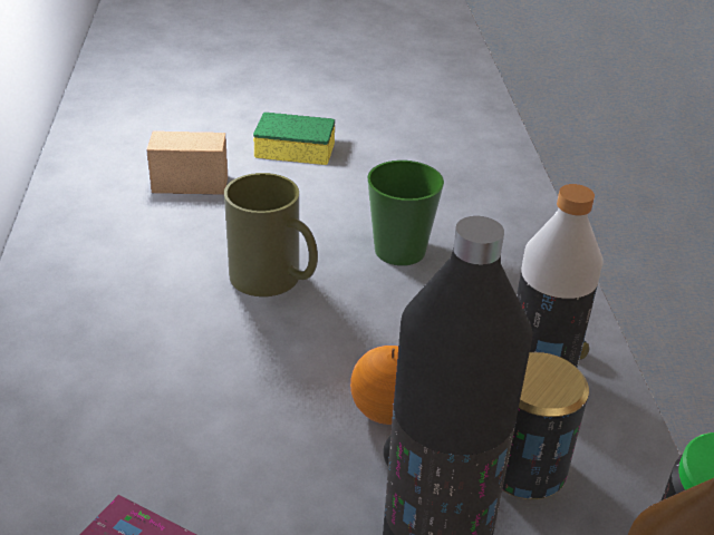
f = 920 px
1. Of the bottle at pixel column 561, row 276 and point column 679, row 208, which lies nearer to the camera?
The nearer to the camera, of the bottle at pixel column 561, row 276 and point column 679, row 208, is the bottle at pixel column 561, row 276.
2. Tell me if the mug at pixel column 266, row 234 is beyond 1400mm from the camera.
no
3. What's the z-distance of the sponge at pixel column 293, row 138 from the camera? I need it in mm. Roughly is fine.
The z-distance from the camera to the sponge at pixel column 293, row 138 is 1206mm.
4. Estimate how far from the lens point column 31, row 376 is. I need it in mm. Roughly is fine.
Point column 31, row 376 has a depth from the camera of 888mm.
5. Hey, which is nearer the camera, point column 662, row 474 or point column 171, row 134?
The nearer to the camera, of point column 662, row 474 and point column 171, row 134, is point column 662, row 474.
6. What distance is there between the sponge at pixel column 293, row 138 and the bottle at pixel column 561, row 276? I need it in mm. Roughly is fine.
The sponge at pixel column 293, row 138 and the bottle at pixel column 561, row 276 are 520mm apart.
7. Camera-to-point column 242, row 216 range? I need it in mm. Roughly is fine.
Relative to the camera, point column 242, row 216 sits at a depth of 939mm.
